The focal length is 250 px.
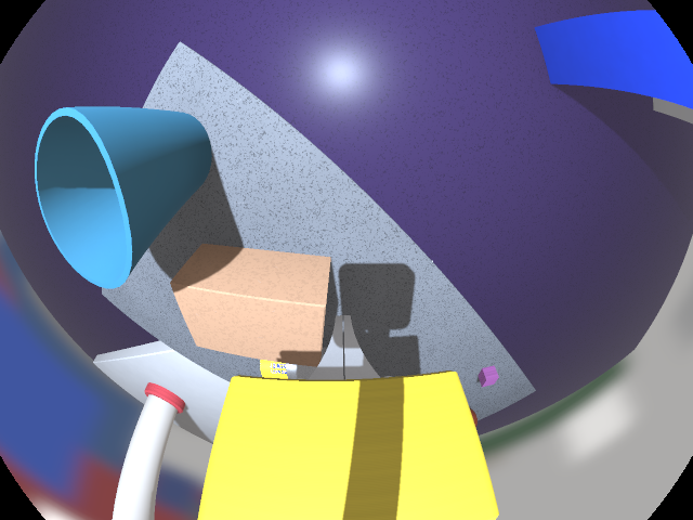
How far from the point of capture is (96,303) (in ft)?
4.49

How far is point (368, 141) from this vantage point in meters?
0.81

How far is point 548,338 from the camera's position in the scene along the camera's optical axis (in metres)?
1.52

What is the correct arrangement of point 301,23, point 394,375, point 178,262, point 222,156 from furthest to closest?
point 301,23
point 394,375
point 178,262
point 222,156

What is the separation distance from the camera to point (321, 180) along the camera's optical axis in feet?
0.45

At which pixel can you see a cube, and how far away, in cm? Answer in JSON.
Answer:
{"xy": [487, 376], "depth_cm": 24.5}

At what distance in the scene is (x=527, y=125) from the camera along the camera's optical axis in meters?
0.72

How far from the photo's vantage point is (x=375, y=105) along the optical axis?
735 millimetres

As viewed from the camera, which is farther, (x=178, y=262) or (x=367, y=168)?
(x=367, y=168)

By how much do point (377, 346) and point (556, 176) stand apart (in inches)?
48.13

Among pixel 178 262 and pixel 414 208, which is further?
pixel 414 208

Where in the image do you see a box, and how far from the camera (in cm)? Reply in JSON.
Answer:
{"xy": [255, 302], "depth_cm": 12.6}

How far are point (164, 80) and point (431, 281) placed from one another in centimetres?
23.3

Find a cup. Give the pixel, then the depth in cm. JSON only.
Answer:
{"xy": [141, 174], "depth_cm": 6.2}

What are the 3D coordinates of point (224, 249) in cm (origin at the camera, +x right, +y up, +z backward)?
(-8.4, 0.7, -15.7)

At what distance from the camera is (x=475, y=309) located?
127.5 centimetres

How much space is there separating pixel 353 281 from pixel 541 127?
1137 millimetres

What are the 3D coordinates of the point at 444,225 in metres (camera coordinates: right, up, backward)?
(0.417, 0.145, -0.991)

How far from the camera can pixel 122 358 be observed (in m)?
0.29
